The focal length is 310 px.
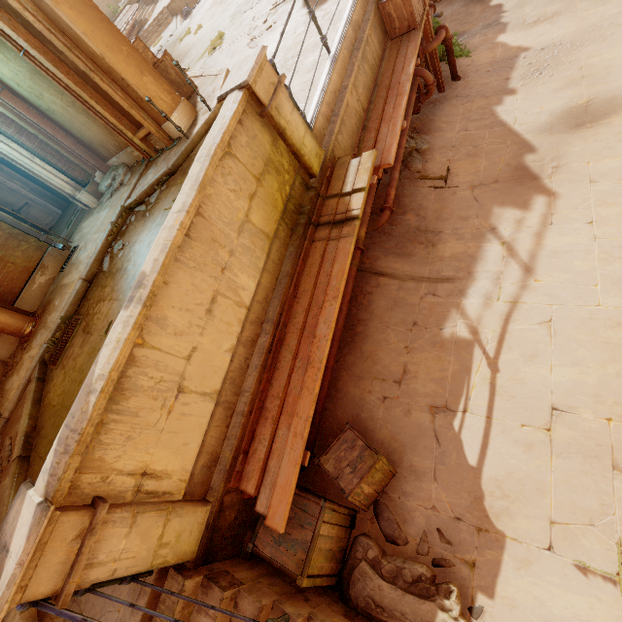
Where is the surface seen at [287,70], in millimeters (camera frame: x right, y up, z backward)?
(-454, 4583, -5926)

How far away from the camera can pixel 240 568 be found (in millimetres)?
3236

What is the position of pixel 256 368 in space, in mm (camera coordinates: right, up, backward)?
(-634, -668, -3592)

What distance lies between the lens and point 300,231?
419cm

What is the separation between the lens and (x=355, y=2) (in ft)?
18.1

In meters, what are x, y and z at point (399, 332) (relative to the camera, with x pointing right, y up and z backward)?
(1.32, -0.33, -4.62)

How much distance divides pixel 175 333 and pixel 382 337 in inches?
115

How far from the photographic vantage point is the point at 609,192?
462cm

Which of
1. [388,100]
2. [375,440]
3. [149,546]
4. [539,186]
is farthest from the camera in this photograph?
[388,100]

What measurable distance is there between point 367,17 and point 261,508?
312 inches

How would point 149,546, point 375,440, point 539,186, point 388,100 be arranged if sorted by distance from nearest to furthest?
point 149,546, point 375,440, point 539,186, point 388,100

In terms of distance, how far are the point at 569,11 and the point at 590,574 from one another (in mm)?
11242

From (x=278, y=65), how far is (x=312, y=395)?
658 cm

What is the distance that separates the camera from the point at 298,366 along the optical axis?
3.58 metres

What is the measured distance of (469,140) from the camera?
6371 mm

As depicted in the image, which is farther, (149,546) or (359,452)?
(359,452)

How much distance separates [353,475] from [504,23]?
11643 millimetres

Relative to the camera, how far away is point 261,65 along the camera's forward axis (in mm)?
3561

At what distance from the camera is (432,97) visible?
24.6 feet

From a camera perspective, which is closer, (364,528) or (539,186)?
(364,528)

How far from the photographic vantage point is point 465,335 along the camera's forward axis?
167 inches

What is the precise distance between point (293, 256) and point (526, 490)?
11.8ft
